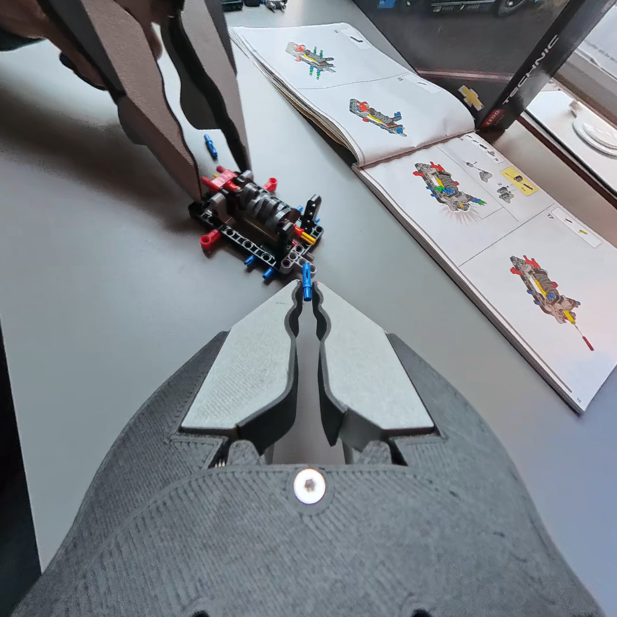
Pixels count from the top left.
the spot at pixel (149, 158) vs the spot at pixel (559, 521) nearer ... The spot at pixel (559, 521).
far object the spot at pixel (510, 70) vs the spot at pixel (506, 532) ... The spot at pixel (510, 70).
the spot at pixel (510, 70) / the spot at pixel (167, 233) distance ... 383 millimeters.
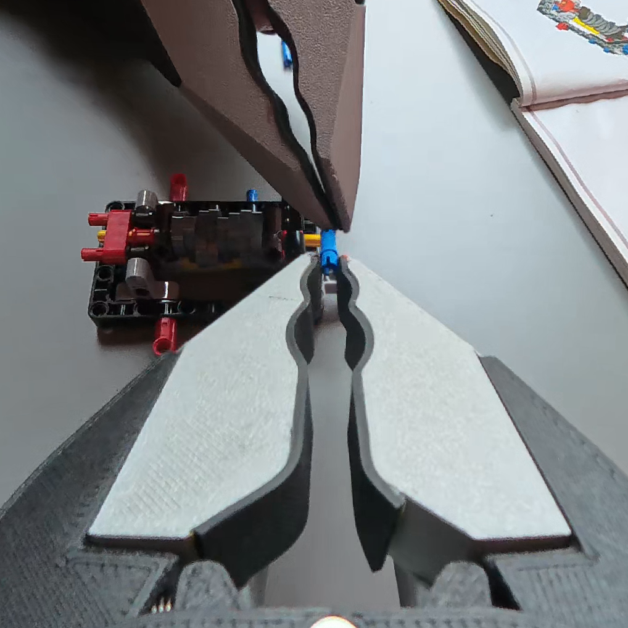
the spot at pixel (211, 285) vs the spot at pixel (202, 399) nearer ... The spot at pixel (202, 399).
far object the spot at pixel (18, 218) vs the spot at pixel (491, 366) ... The spot at pixel (18, 218).
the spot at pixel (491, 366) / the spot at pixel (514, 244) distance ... 145 millimeters.
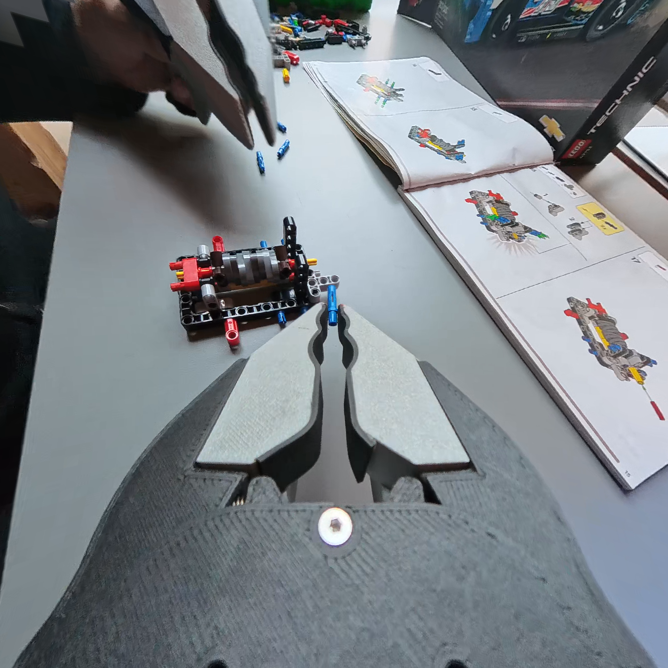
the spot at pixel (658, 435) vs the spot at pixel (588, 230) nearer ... The spot at pixel (658, 435).
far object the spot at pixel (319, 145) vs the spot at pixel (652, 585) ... The spot at pixel (319, 145).
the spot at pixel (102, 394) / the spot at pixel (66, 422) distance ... 20 millimeters.
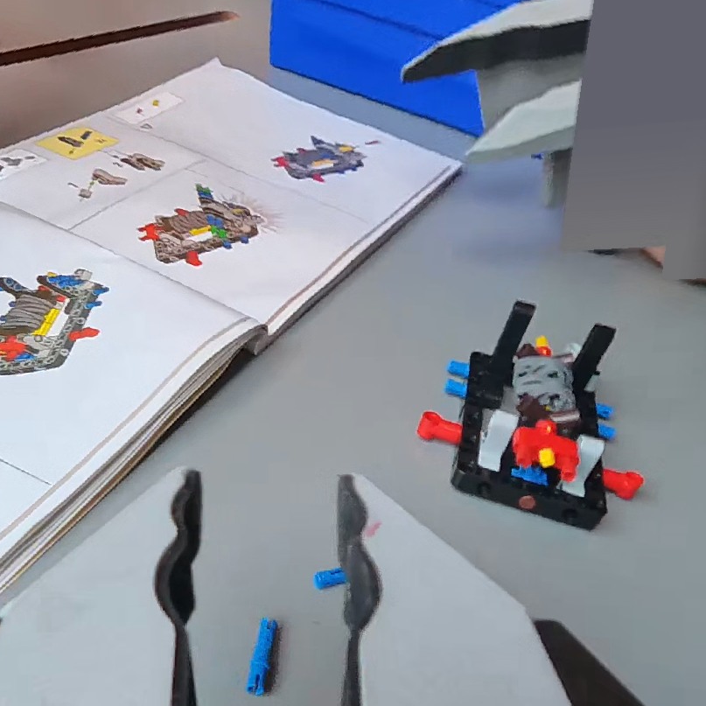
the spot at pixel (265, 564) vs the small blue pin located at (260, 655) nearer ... The small blue pin located at (260, 655).
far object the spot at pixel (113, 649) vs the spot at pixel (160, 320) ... The spot at pixel (160, 320).
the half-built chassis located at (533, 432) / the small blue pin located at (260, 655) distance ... 132 millimeters.
